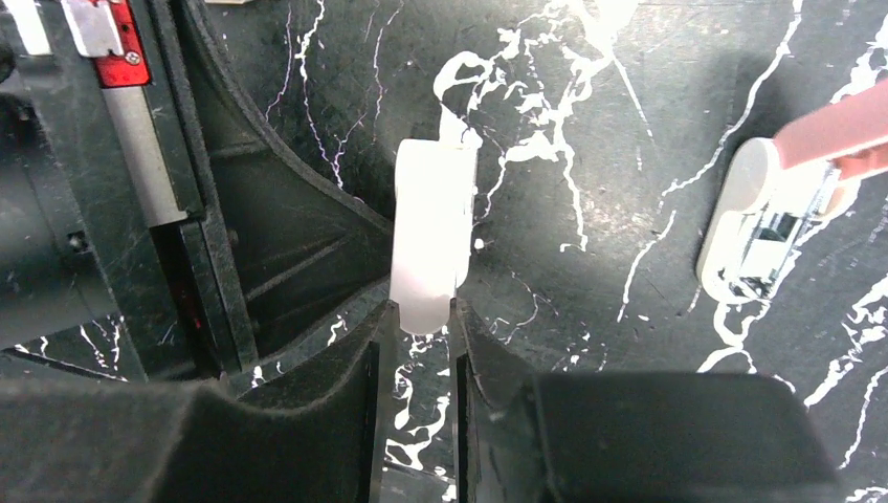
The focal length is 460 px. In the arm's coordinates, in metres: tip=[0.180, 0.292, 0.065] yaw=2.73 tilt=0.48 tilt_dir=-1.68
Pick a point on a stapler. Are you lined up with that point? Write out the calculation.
Stapler: at (797, 172)
Where the gripper would land: (424, 300)
Error right in the picture ≈ 0.114 m
Error up in the picture ≈ 0.044 m
Picture right, in the arm's axes = (cos(yaw), sin(yaw)) = (cos(2.73), sin(2.73)) = (-0.916, 0.400)
Picture up, in the arm's axes = (-sin(yaw), cos(yaw)) = (-0.400, -0.916)
Move = error right × picture right + error up × picture up = 0.114 × (-0.916, 0.400) + 0.044 × (-0.400, -0.916) = (-0.122, 0.005) m
New position = tip + move = (0.180, 0.292) + (-0.122, 0.005) = (0.058, 0.297) m
Length of the move = √((-0.122)² + 0.005²) = 0.122 m
Lined up (within 0.02 m)? 0.122 ≥ 0.02, so no
